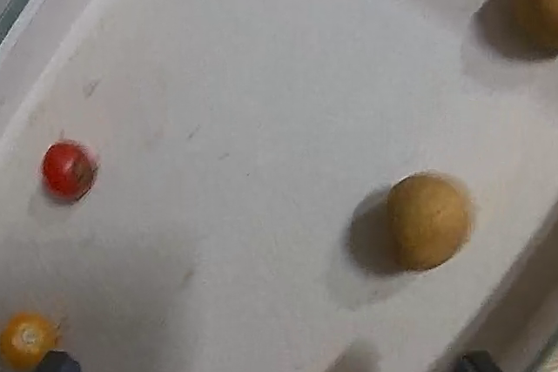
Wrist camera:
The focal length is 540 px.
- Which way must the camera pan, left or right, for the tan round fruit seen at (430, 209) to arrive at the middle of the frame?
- right
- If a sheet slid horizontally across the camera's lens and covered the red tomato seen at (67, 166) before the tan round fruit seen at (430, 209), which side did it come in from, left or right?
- left
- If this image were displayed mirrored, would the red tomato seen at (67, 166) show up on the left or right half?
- right
